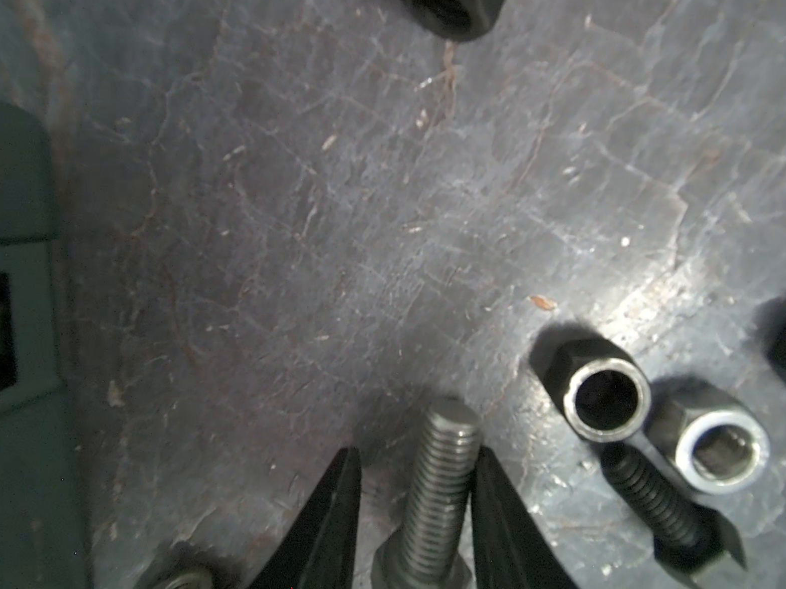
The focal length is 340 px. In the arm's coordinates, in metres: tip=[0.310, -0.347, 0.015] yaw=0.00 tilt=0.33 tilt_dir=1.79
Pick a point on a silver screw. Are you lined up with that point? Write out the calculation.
Silver screw: pixel (437, 487)
Spot straight below the gripper: (409, 471)
Gap right in the picture ≈ 0.007 m
Gap up in the picture ≈ 0.004 m
Picture right, in the arm's axes = (cos(yaw), sin(yaw)) = (cos(0.00), sin(0.00)) = (1.000, 0.000)
Picture up, in the arm's axes = (-sin(yaw), cos(yaw)) = (0.000, 1.000)
Move = gap right * picture right + gap up * picture up = 0.007 * (1.000, 0.000) + 0.004 * (0.000, 1.000) = (0.007, 0.004) m
Goal = tip + move = (0.310, -0.347) + (0.007, 0.004) = (0.317, -0.343) m
Length of the move = sqrt(0.007^2 + 0.004^2) = 0.008 m
Lined up (within 0.02 m)? 0.008 < 0.02, so yes
